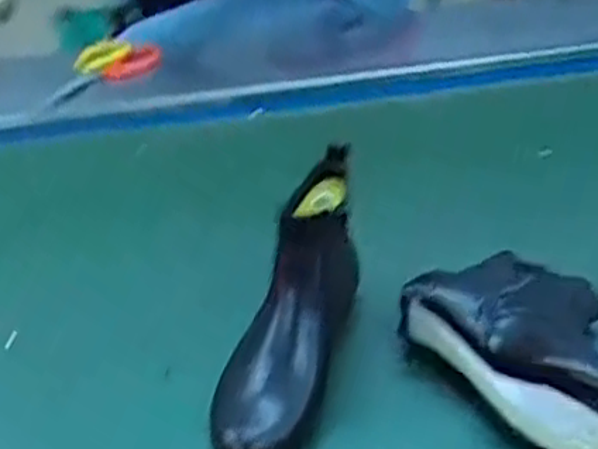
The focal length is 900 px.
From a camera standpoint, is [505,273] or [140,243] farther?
[140,243]

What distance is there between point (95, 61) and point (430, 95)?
18.22 inches

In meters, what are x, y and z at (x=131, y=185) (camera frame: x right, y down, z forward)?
(-0.200, -0.046, 1.081)

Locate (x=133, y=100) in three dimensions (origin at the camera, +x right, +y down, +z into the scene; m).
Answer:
(-0.232, -0.173, 1.270)

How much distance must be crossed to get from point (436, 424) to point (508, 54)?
0.628 m

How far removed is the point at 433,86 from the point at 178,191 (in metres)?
0.371

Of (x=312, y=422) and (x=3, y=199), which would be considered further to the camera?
(x=3, y=199)

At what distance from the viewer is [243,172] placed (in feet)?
3.722

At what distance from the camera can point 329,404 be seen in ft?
2.367

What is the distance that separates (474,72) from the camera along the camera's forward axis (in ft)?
3.863

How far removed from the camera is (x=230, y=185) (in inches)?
44.32

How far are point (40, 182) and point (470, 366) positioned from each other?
62.8 centimetres

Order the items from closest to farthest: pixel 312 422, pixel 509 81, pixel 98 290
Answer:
pixel 312 422
pixel 98 290
pixel 509 81

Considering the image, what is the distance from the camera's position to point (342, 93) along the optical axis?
1.221 meters

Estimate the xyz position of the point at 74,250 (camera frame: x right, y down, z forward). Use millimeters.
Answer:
(-267, 31, 1072)

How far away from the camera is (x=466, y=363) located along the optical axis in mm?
717

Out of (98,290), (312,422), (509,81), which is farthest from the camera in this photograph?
(509,81)

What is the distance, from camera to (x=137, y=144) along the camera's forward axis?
42.92 inches

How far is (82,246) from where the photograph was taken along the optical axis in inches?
42.43

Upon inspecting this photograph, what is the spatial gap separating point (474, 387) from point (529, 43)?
21.71 inches

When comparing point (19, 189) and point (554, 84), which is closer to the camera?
point (19, 189)

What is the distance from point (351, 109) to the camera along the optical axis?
1272 millimetres

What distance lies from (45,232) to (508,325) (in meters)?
0.625
